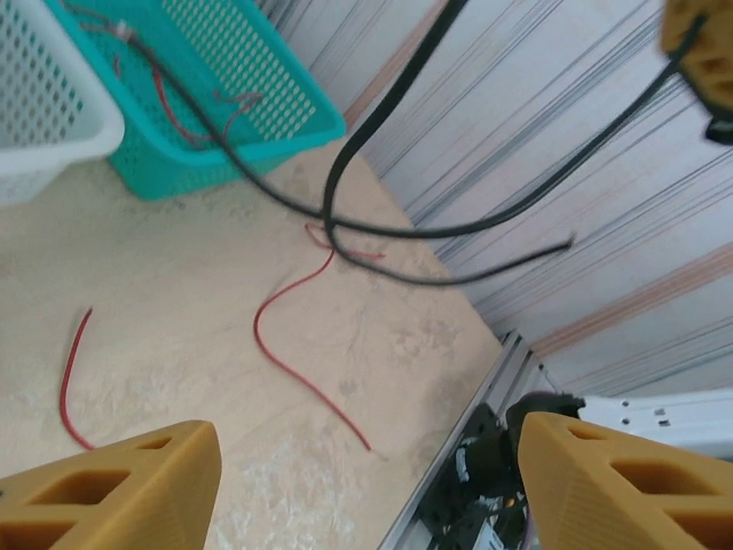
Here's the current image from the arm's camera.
The spot at <431, 340> lies at roughly 598 mm from the camera.
Relative to the camera, the spot at <166, 260> sits at a depth of 407 mm.
When the spot at <359, 42> and the spot at <337, 472> are compared by distance to the camera, the closer is the spot at <337, 472>.
From the lens, the spot at <283, 37> is about 824 mm away.
The camera is separated from the spot at <135, 468> by 71 mm.
The spot at <486, 419> is at a depth of 571 mm.
Going straight from the spot at <135, 468> to the spot at <431, 340> covers 546 mm.
